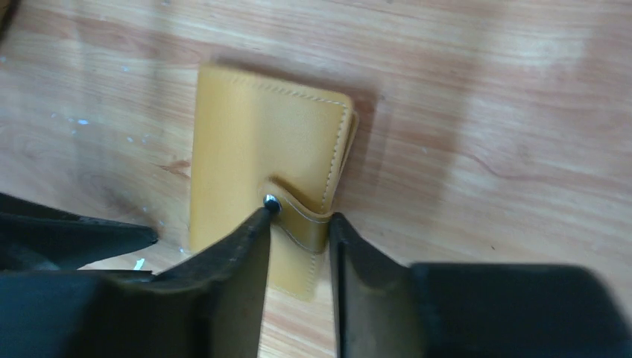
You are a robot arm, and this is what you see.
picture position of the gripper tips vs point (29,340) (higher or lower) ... higher
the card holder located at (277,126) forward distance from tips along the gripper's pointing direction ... 0.021 meters
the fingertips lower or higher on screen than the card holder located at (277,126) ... lower
